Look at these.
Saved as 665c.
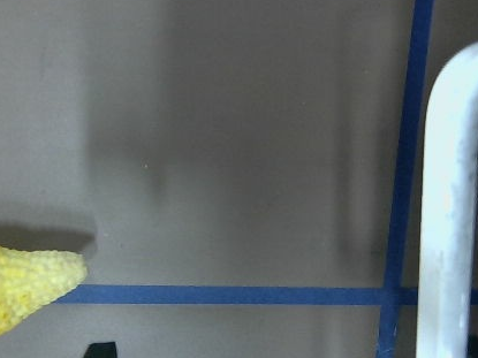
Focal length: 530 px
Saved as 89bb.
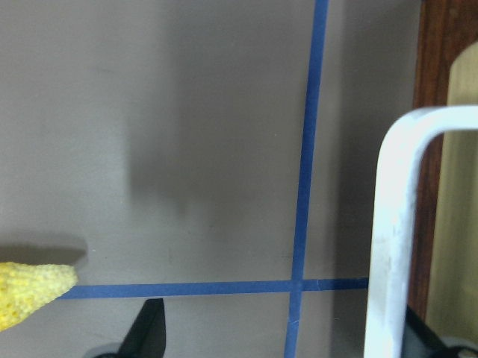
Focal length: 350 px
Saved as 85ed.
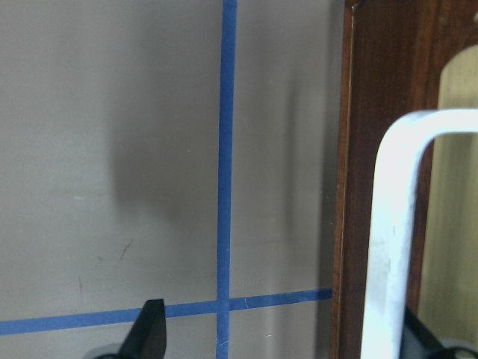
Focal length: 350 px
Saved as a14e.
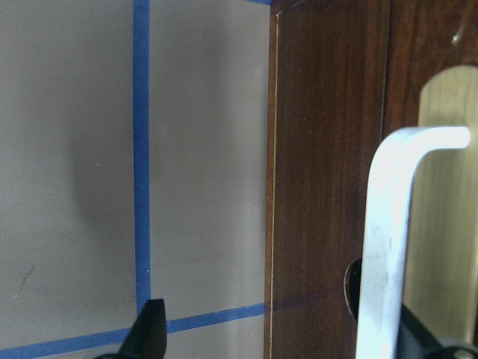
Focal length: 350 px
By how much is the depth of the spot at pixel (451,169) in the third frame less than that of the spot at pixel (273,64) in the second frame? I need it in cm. 8.3 centimeters
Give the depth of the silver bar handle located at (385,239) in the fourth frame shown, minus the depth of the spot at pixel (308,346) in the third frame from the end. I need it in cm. -17.9 centimeters
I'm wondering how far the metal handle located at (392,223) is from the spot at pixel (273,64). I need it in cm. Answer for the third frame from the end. 14.4 centimeters
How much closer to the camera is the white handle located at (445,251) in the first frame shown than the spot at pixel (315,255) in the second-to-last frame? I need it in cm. 13.1 centimeters
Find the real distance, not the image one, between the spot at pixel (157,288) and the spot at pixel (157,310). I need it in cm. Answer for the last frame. 12.1 centimeters
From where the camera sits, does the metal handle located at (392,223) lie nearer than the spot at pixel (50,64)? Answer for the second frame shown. yes
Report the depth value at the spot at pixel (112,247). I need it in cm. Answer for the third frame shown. 24.3 centimeters
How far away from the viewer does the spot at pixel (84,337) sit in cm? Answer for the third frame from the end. 25.6 centimeters
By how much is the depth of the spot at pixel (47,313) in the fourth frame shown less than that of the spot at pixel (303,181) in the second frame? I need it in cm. 4.4 centimeters
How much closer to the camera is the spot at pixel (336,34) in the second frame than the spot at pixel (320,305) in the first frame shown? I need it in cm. 4.0 centimeters
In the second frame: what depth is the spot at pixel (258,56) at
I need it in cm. 24.5 centimeters
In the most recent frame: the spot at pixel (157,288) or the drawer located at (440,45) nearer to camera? the drawer located at (440,45)
